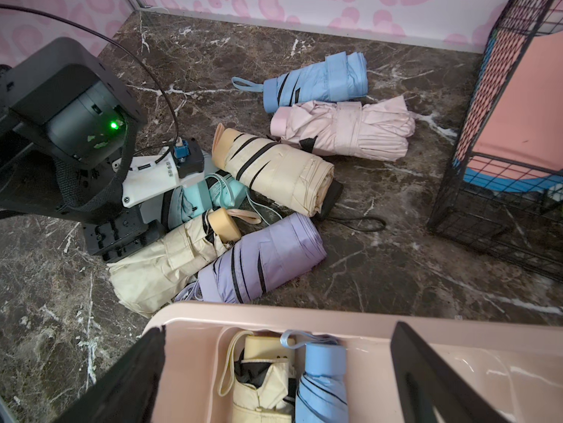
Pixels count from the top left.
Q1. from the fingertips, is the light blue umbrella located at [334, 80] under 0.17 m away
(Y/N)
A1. N.

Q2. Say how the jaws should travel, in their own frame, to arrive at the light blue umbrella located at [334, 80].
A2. 0.092 m right / 0.067 m up / 0.334 m forward.

